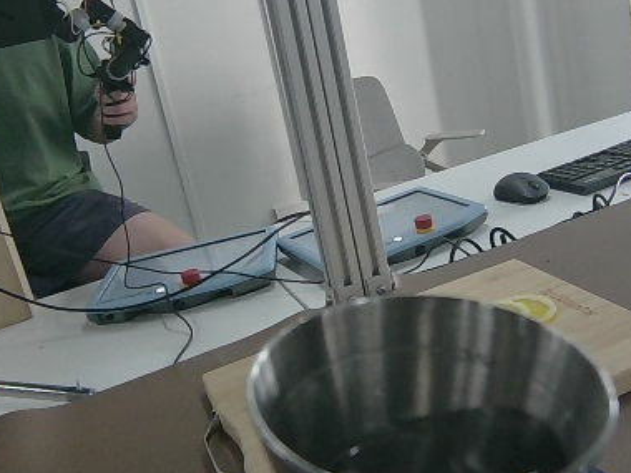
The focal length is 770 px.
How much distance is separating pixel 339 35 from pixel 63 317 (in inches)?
29.90

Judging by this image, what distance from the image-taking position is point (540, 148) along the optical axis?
1.600 m

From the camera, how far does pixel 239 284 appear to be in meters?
1.169

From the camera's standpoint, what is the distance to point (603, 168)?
1330 mm

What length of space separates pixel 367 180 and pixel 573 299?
0.741 feet

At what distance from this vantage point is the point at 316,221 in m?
0.766

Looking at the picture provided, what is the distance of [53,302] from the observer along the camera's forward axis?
1.339 metres

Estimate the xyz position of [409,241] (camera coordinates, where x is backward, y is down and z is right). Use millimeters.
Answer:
(-1151, 7, 140)

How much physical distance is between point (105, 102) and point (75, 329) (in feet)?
1.537

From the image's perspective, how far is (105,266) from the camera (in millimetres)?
1539

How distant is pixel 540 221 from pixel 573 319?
23.01 inches

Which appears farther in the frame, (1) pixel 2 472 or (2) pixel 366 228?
(2) pixel 366 228

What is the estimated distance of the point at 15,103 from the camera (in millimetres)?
1613

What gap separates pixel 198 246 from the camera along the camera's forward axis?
1.357m

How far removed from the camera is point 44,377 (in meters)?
1.053

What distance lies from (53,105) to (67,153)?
0.353 ft

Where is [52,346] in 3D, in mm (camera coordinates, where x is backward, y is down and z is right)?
(-1155, 159, -383)

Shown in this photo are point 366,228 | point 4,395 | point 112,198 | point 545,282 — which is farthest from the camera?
point 112,198

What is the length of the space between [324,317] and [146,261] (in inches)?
44.68

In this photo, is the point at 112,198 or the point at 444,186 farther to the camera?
the point at 112,198

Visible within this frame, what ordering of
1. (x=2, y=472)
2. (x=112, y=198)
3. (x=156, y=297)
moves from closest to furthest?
(x=2, y=472) < (x=156, y=297) < (x=112, y=198)

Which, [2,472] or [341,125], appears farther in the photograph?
[341,125]

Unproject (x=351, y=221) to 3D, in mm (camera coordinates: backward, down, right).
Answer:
(-763, -15, 35)
